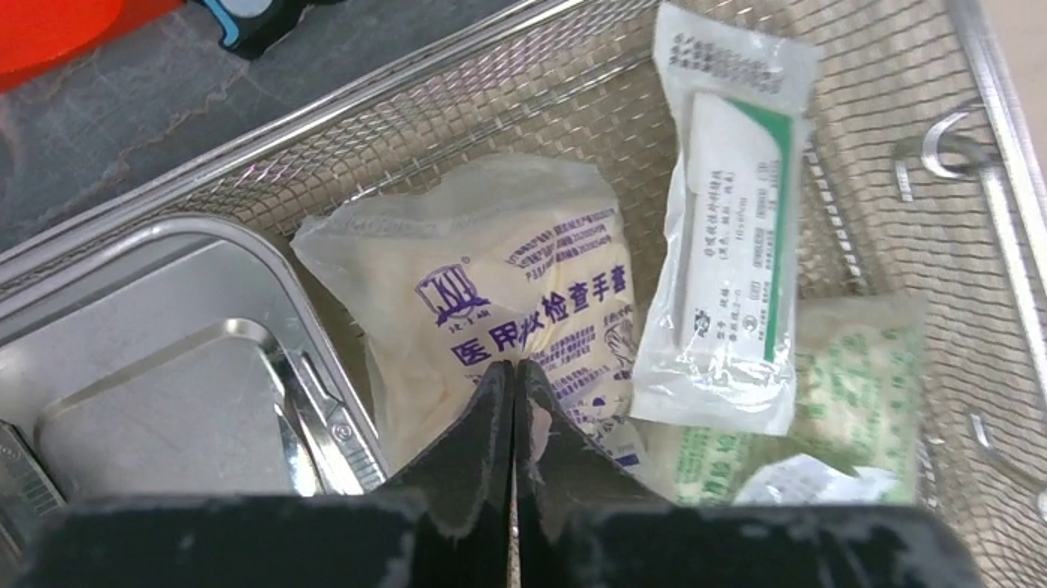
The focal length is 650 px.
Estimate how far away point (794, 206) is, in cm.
20.3
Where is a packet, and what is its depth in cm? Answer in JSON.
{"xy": [713, 374], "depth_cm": 19.4}
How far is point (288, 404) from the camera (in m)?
0.228
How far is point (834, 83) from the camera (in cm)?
21.3
